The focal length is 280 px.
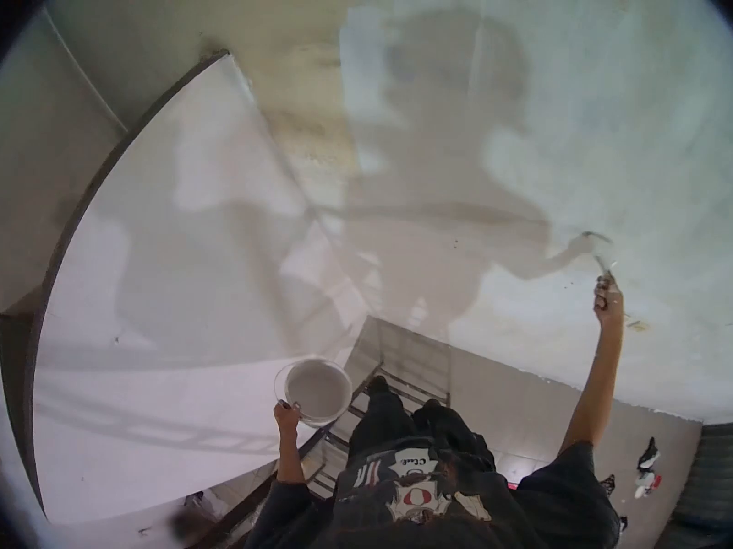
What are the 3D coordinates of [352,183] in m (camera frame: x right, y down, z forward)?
(-0.041, -0.263, 0.783)

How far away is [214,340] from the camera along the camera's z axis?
0.805 metres

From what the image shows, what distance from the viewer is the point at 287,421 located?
1.926 feet

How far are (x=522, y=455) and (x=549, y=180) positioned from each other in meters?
2.227

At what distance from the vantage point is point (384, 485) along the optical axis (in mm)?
315

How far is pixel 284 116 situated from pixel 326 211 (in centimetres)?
42.6

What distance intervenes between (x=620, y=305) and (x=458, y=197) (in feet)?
1.510

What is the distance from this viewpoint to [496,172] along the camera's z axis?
0.533m

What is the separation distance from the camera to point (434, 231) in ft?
2.796

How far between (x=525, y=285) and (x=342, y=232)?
720mm

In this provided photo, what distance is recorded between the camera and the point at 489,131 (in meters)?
0.444

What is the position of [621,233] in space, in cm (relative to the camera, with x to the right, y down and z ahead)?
(55.5, -9.4, 42.2)

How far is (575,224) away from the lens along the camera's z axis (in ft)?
1.679

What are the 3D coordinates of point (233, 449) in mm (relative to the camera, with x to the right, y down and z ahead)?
(-590, 757, 954)

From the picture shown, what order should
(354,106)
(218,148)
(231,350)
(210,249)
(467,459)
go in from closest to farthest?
(467,459)
(354,106)
(218,148)
(210,249)
(231,350)

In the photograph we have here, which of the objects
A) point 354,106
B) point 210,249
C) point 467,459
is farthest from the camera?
point 210,249

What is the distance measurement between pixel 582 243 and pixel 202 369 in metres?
1.174

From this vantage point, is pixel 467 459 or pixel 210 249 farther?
pixel 210 249

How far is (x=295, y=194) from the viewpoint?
2.953ft

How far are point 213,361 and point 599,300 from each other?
3.563 feet

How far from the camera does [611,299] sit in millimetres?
377

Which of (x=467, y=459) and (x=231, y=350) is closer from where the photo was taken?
(x=467, y=459)

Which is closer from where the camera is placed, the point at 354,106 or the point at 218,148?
the point at 354,106
